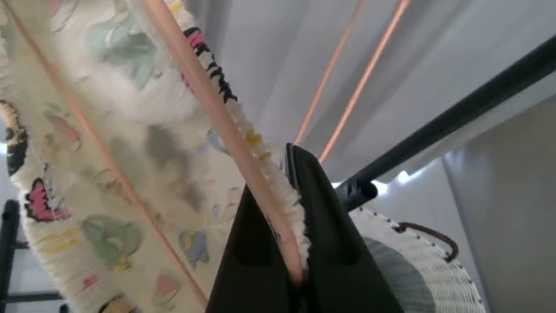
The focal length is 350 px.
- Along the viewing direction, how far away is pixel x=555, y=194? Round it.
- Its depth is about 1.16 metres.
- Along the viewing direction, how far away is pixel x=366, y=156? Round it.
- Its depth is about 1.11 metres.
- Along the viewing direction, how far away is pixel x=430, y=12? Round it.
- Its depth is about 0.64 metres.
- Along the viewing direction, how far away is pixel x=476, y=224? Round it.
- Its depth is about 1.41 metres.
